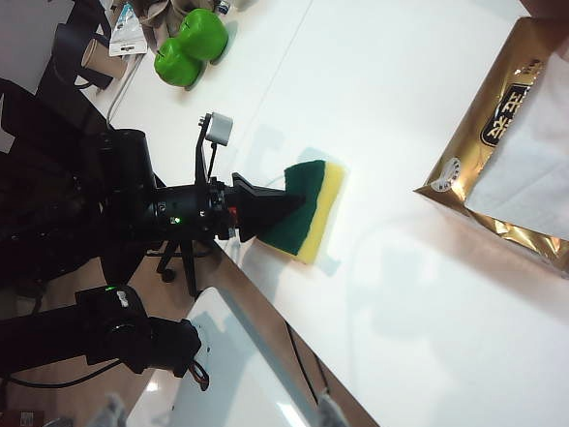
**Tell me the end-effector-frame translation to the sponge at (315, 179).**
right by 2.2 in, down by 4.6 in, forward by 14.5 in

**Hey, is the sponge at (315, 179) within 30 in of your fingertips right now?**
yes

